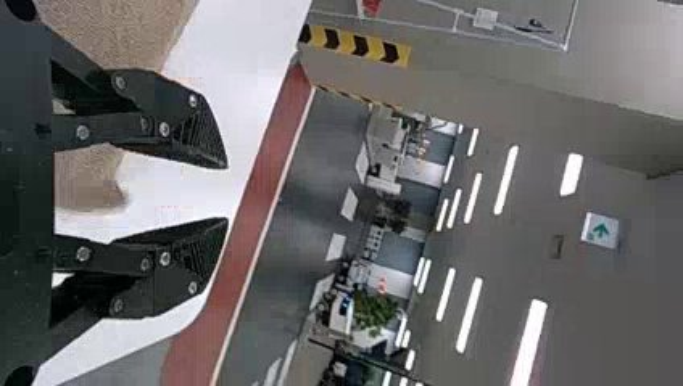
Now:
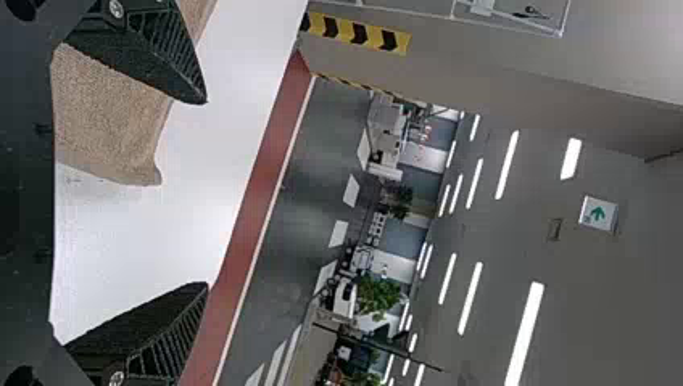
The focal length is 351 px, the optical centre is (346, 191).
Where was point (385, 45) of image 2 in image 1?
[387, 58]
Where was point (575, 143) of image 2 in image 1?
[576, 159]
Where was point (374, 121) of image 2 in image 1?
[373, 135]
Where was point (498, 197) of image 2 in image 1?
[498, 212]
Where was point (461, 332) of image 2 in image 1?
[461, 349]
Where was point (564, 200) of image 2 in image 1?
[565, 216]
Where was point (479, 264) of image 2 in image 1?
[478, 280]
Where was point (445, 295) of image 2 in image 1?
[444, 311]
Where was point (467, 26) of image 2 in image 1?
[469, 39]
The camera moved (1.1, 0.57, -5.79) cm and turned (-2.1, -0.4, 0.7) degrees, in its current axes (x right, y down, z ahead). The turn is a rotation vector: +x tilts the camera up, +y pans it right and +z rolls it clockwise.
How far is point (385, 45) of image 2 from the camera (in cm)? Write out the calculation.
Match in image 1: (387, 58)
Lens distortion: small
Corrected for the turn = (387, 58) rotated by (2.1, 0.4, -0.7) degrees = (388, 42)
Disparity in x = 388 - 385 = 3 px, too small to triangulate
Depth by eye ≈ 213.4 cm
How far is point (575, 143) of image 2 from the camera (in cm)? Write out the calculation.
Match in image 1: (576, 159)
Lens distortion: small
Corrected for the turn = (576, 159) rotated by (2.1, 0.4, -0.7) degrees = (580, 143)
Disparity in x = 580 - 575 = 5 px, too small to triangulate
Depth by eye ≈ 378.1 cm
